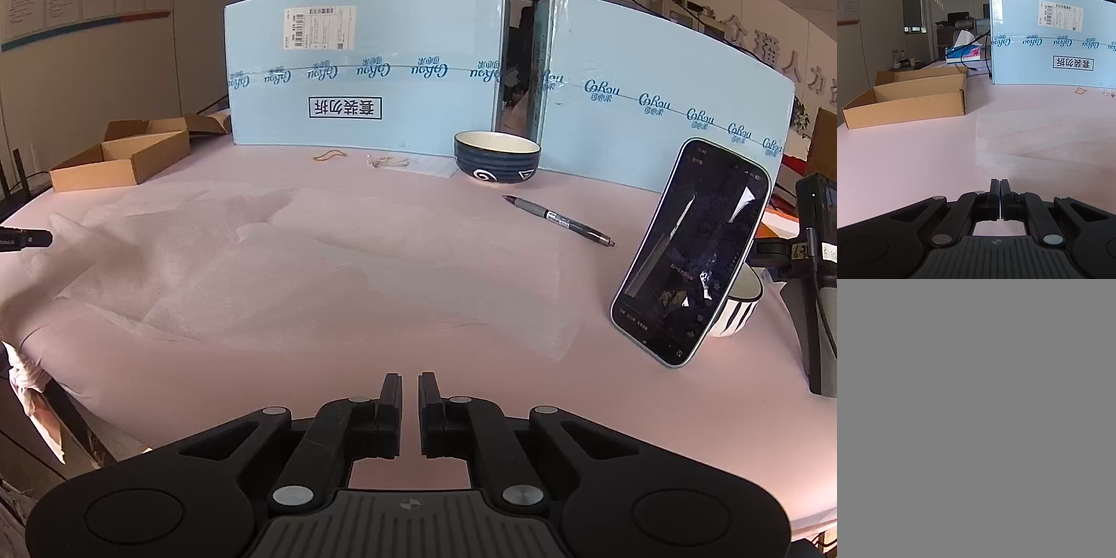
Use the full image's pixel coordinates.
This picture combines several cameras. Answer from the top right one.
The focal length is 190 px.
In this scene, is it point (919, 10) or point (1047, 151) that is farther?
point (919, 10)

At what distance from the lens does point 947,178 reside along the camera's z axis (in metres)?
0.214

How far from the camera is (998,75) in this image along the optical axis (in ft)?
1.701

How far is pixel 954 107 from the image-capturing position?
1.144ft

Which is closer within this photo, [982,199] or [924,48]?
[982,199]

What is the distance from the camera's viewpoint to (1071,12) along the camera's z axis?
0.385 m

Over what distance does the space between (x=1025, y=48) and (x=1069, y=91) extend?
6.54 inches

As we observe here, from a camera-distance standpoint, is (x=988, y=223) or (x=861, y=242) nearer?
(x=861, y=242)

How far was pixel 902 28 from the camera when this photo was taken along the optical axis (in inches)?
98.57

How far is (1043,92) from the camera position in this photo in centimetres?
44.9

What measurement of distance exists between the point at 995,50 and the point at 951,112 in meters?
0.250

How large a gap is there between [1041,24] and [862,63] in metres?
1.980

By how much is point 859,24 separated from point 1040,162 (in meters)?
2.241

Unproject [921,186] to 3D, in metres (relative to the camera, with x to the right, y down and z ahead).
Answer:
(-0.063, 0.053, 0.204)

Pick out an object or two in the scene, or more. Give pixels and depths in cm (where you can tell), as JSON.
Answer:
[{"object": "rubber band", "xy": [1081, 91]}, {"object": "pink table", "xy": [895, 164], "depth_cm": 24.4}, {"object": "open cardboard box", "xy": [907, 100], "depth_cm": 33.4}, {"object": "shopping bag", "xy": [1073, 138], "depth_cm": 25.9}]

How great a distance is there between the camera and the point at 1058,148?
24.2 centimetres

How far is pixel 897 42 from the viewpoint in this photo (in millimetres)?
2419

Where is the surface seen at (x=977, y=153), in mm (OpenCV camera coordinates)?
(1, 19, 250)
